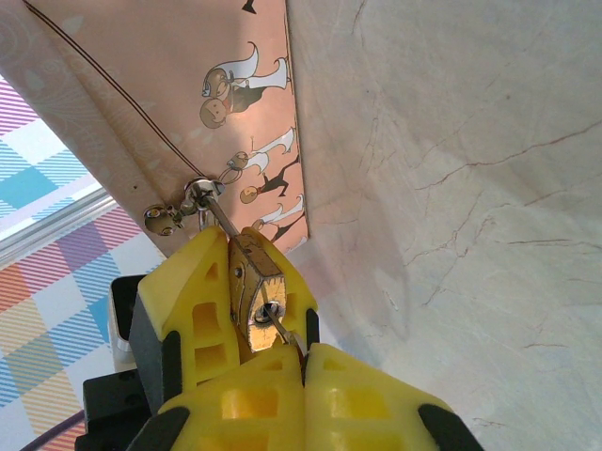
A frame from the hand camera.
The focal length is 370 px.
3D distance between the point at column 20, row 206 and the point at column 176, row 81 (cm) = 80.2
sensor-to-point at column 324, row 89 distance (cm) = 13.8
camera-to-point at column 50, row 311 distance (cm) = 75.7
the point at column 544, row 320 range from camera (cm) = 10.3
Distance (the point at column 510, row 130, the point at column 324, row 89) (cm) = 7.5
